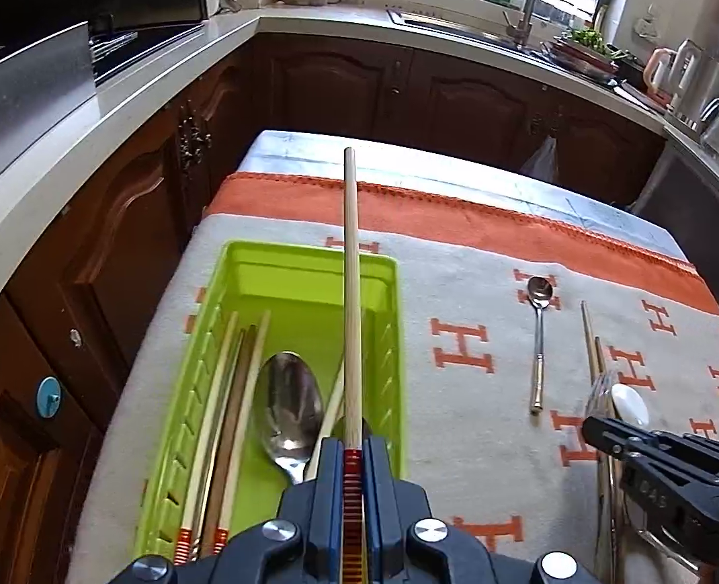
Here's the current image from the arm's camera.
Based on this photo, what's the distance between the spot at (367, 360) and the spot at (423, 88), in centimeters?

82.4 centimeters

Based on this photo, what's the distance between the spot at (162, 74) and the spot at (309, 89), in centimeters?

56.0 centimeters

Based on this photo, what's the distance between the spot at (570, 89) and the spot at (37, 323), in centimeters?

111.4 centimeters

depth of the spot at (309, 89)
Answer in centimeters.

89.3 centimeters

